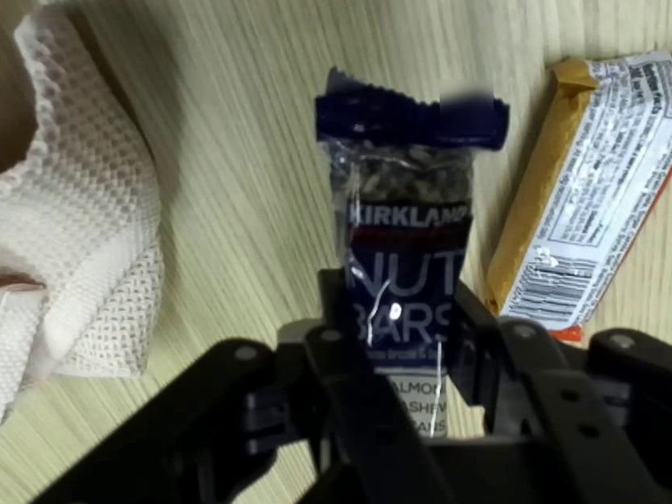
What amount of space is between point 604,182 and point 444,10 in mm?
80

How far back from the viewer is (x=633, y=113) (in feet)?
0.64

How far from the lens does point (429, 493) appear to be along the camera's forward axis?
7.6cm

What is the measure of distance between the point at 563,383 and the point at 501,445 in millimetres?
16

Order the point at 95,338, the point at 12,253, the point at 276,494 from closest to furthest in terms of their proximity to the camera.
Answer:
the point at 12,253
the point at 95,338
the point at 276,494

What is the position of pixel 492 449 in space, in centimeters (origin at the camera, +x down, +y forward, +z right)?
(3.1, 9.5, 2.4)

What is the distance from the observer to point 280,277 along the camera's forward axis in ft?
0.88

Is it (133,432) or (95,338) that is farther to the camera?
(95,338)

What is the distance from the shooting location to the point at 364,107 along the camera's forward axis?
0.14 metres

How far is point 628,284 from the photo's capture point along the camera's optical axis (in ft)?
0.87

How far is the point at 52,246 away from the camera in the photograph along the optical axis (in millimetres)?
227

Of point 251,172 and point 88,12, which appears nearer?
point 88,12

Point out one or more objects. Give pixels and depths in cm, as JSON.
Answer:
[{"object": "crumpled cream cloth", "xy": [93, 235], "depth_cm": 22.3}, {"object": "nut bar", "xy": [410, 227], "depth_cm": 13.7}]

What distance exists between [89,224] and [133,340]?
0.07m

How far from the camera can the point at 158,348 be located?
0.968ft

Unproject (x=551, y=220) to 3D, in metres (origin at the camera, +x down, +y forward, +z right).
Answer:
(-0.011, 0.219, 0.077)

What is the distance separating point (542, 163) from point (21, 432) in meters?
0.33

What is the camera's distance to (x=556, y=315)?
0.24 meters
